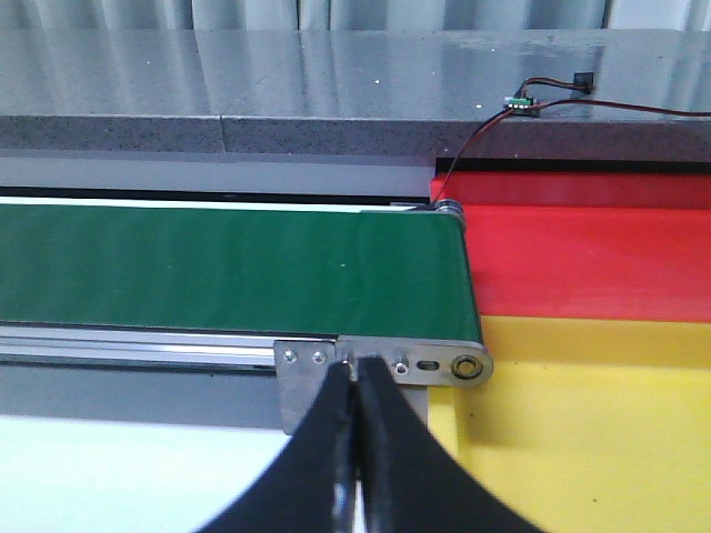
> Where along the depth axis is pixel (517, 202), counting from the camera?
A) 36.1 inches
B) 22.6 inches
B)
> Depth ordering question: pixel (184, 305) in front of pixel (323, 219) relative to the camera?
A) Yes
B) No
A)
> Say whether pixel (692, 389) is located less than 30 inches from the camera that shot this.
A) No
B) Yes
B)
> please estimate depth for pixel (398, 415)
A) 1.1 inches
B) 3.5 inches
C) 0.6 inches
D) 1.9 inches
B)
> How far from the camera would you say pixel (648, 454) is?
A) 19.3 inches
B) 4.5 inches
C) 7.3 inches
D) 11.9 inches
D)
